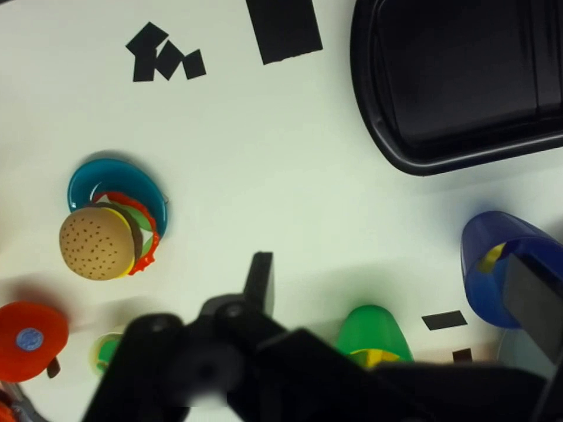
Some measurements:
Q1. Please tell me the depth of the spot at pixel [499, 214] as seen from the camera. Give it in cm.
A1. Around 34.8 cm.

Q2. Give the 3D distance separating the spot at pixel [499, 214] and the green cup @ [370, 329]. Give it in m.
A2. They're about 0.147 m apart.

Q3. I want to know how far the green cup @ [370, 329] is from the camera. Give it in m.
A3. 0.375 m from the camera.

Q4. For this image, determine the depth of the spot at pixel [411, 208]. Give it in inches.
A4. Somewhere near 14.7 in.

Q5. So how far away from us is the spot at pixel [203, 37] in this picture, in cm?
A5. The spot at pixel [203, 37] sits about 35.4 cm away.

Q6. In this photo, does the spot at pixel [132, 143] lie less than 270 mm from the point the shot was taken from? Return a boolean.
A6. false

